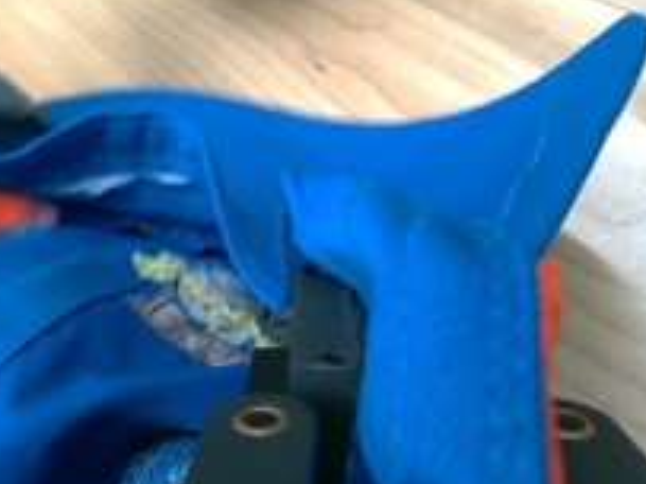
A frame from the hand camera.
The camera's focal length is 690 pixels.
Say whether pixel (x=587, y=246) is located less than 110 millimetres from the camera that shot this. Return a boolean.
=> False
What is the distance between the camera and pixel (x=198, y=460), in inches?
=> Approximately 2.7 inches.
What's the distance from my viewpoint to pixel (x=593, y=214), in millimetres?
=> Approximately 194 millimetres.
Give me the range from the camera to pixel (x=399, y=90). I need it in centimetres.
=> Approximately 24.5 centimetres.
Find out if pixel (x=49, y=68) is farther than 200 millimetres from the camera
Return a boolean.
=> True
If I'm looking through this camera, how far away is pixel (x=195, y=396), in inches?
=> Approximately 5.5 inches.
